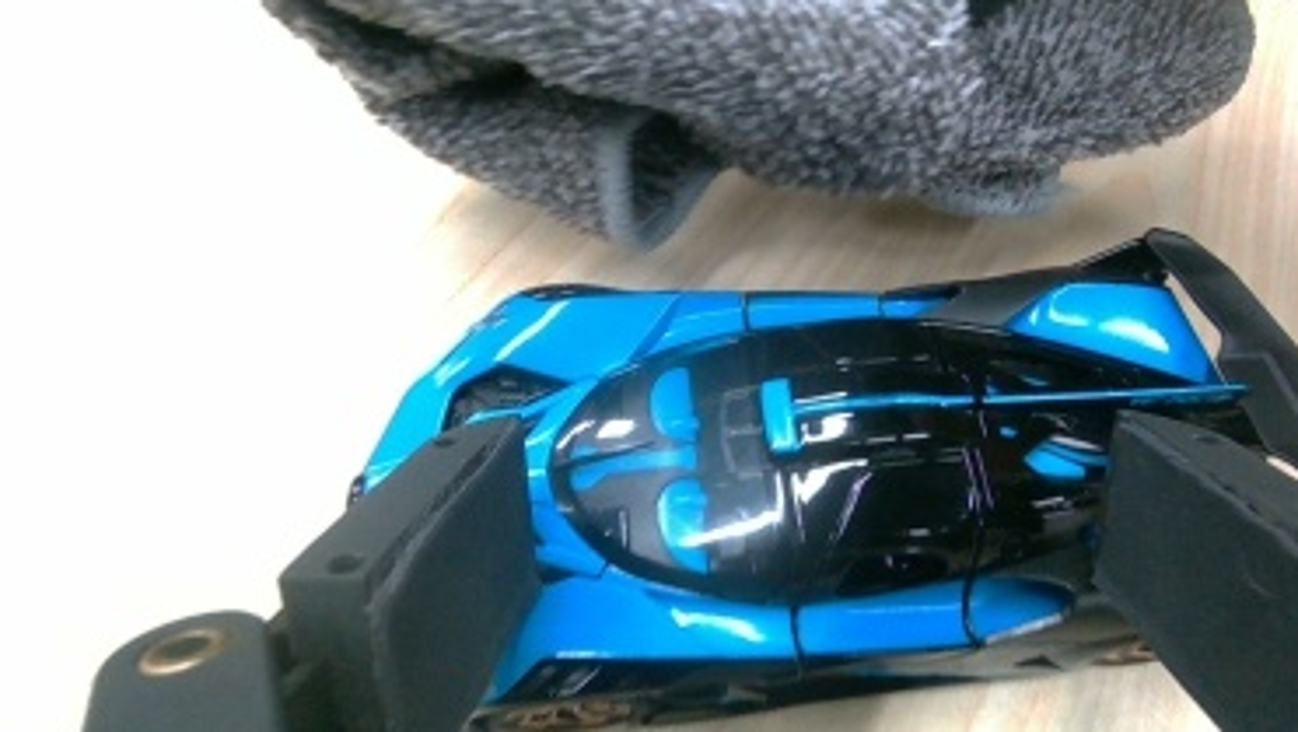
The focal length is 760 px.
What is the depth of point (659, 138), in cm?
12.6
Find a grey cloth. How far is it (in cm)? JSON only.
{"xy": [544, 78], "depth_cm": 10.5}
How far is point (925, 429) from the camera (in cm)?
10.8
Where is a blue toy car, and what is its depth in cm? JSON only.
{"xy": [816, 457], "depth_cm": 10.6}
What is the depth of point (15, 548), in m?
0.119
